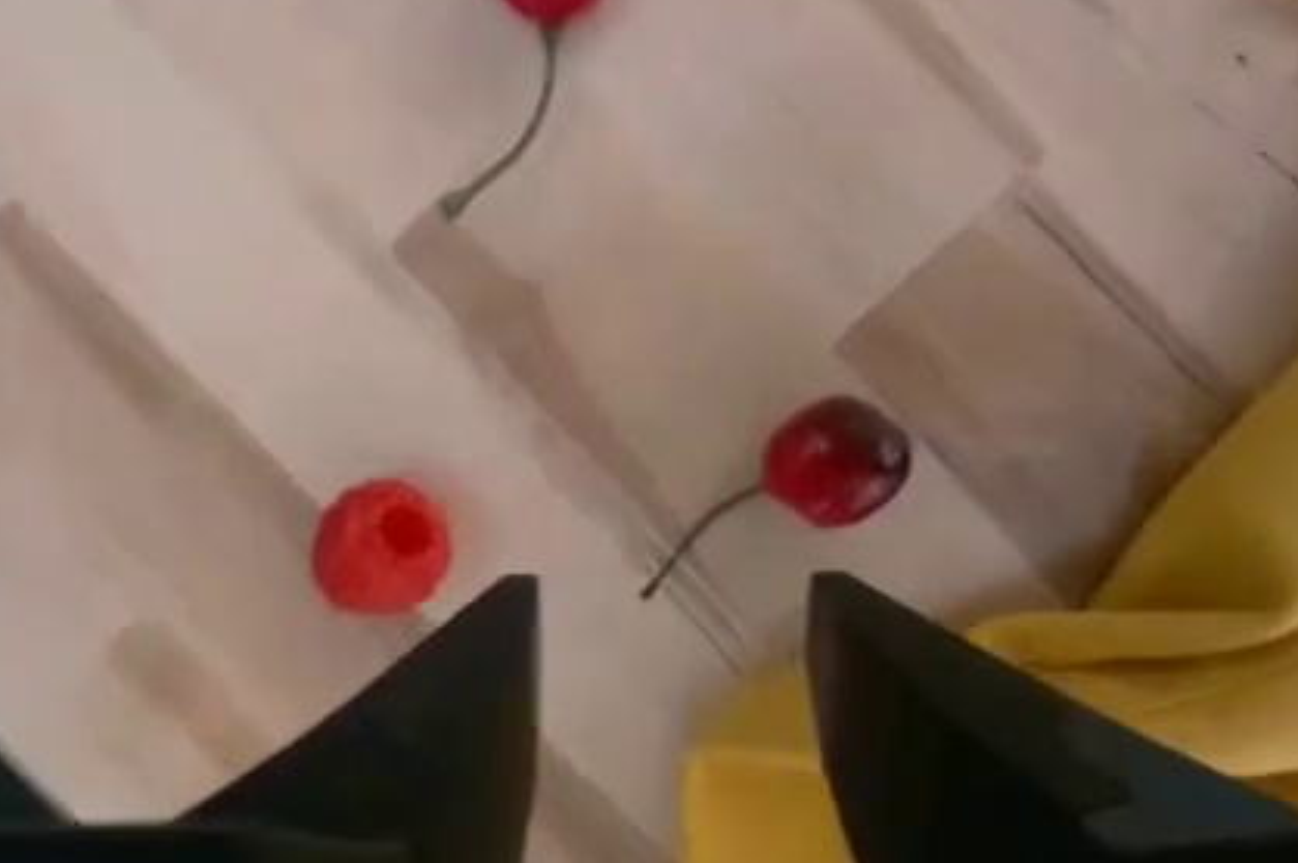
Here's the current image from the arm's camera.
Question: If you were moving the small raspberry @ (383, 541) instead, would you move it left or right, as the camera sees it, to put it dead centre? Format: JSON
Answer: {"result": "right"}

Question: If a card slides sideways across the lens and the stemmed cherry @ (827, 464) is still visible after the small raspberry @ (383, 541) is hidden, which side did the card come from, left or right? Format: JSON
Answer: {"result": "left"}

